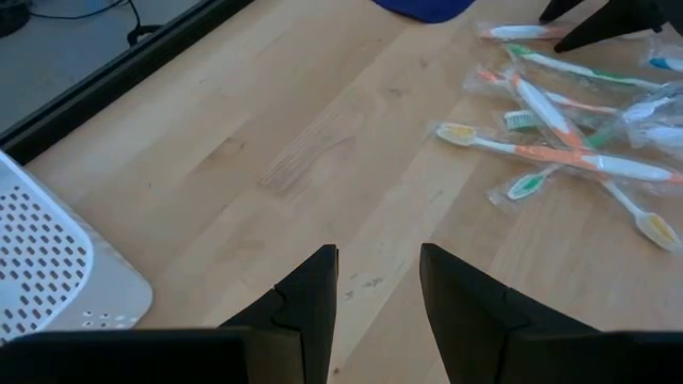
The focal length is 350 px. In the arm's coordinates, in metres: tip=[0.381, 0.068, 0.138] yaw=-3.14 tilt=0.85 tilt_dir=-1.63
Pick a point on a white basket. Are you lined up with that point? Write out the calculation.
White basket: at (43, 268)
Going straight down, the gripper lands at: (345, 324)
Offset right in the image ≈ -0.214 m
Offset up in the image ≈ 0.035 m
Image right, in the arm's axes = (cos(yaw), sin(yaw)) = (cos(-3.14), sin(-3.14)) = (-1.000, -0.002)
Image up, in the arm's axes = (-sin(yaw), cos(yaw)) = (0.002, -1.000)
Move = offset right × image right + offset up × image up = -0.214 × (-1.000, -0.002) + 0.035 × (0.002, -1.000) = (0.214, -0.035) m
New position = tip + move = (0.381, 0.068) + (0.214, -0.035) = (0.595, 0.033) m
Distance to move = √(0.214² + (-0.035)²) = 0.217 m
Lined up (within 0.02 m)? 0.217 ≥ 0.02, so no
